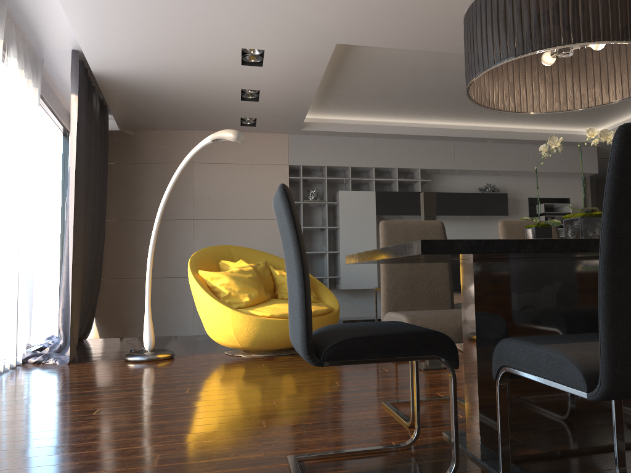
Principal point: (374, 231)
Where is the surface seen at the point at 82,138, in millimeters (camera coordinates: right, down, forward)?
(-2646, -841, 4910)

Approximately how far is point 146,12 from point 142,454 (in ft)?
9.64

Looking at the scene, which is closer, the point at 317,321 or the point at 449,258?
the point at 449,258

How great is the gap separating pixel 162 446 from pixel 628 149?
204cm

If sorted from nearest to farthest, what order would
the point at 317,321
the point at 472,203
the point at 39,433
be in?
the point at 39,433 < the point at 317,321 < the point at 472,203

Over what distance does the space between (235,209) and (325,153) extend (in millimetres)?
1352

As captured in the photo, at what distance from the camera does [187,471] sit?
6.22 feet

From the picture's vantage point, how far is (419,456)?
200 centimetres

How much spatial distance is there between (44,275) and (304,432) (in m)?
4.45

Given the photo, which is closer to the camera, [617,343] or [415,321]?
[617,343]

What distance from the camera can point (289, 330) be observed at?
1.90 meters

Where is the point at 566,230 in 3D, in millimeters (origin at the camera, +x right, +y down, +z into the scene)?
(761, -4, 2155)

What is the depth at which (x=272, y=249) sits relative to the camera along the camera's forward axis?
6777mm

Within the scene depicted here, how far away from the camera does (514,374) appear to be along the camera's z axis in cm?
156

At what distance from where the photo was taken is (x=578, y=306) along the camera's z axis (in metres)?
2.04

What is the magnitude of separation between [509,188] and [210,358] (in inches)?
203

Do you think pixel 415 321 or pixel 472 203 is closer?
pixel 415 321

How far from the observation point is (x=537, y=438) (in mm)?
1958

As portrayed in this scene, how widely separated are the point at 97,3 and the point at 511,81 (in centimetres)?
292

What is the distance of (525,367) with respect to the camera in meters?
1.38

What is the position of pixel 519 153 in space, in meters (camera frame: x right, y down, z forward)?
(2.06, -1.11, 7.74)

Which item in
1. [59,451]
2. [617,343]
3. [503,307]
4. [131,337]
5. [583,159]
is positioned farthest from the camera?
[583,159]

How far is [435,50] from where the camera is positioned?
4463 millimetres
